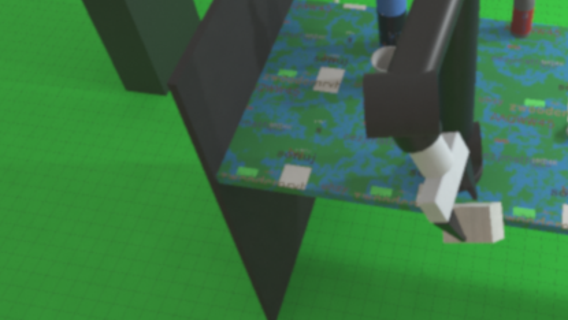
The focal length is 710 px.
Prompt: How much further from the camera does the point at (435, 241) appear to be than the box at (478, 223)? Reply in plain English.
Response: Estimated 1.21 m.

Prompt: How much further from the camera does the bottle at (390, 4) appear to be than the point at (472, 189)? Reply in plain English.
Response: Estimated 0.45 m.

Prompt: How much further from the camera does the point at (459, 19) appear to be than the point at (434, 26)? Reply in plain English.
Response: Estimated 0.16 m.

